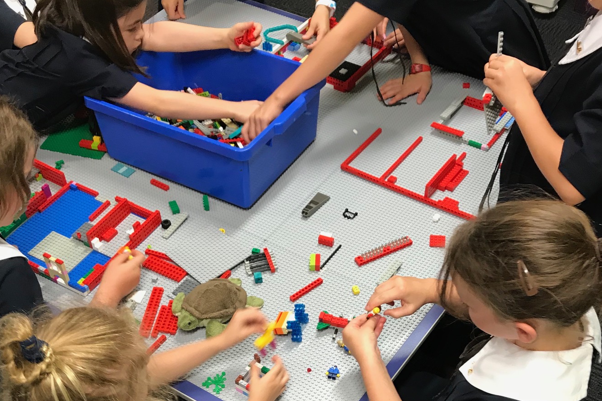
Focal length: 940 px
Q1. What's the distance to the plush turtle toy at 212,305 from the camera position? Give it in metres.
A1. Approximately 1.5 metres

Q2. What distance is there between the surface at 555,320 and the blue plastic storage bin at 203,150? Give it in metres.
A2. Approximately 0.7 metres

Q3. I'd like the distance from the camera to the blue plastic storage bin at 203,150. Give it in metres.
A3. Approximately 1.6 metres

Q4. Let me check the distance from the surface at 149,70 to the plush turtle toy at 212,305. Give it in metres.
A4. Approximately 0.6 metres

